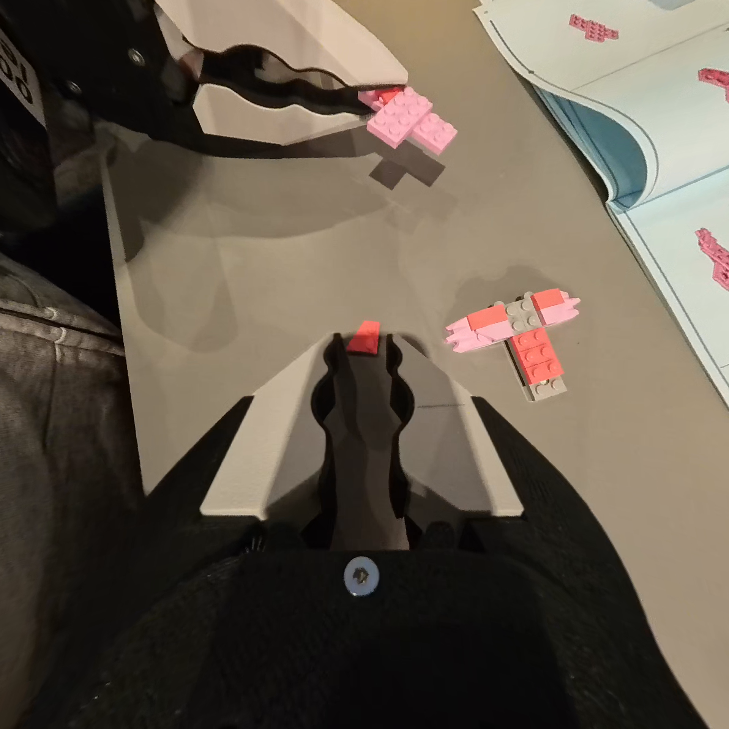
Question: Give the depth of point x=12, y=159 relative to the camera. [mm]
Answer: 105 mm

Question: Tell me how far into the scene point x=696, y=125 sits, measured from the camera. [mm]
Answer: 143 mm

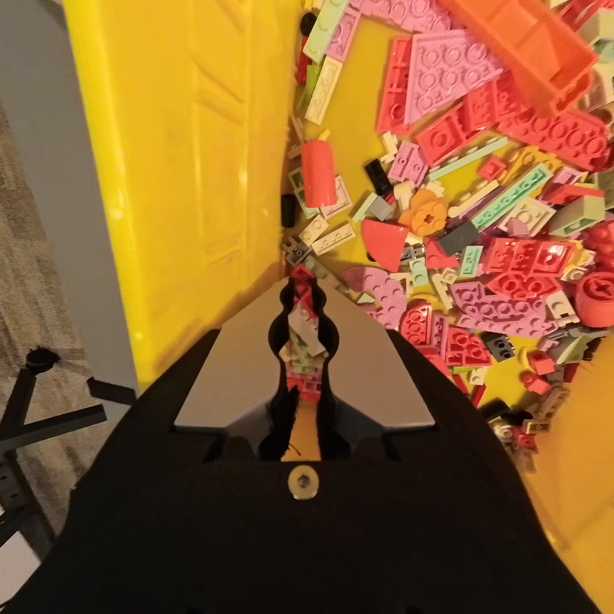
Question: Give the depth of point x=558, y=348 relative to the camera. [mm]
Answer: 146 mm

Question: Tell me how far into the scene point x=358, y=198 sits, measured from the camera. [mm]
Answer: 134 mm

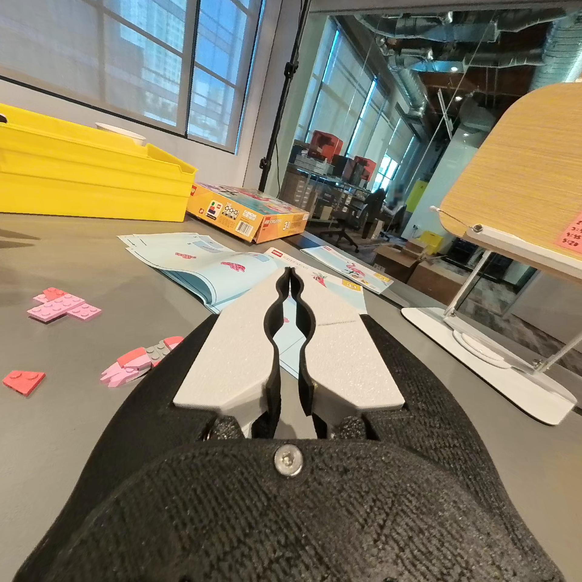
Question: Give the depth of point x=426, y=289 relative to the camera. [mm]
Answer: 2638 mm

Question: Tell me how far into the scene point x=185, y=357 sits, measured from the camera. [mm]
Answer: 78 mm

